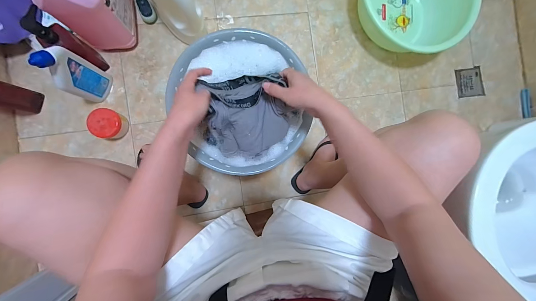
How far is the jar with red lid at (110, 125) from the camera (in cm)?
58.3
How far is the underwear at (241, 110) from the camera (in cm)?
44.5
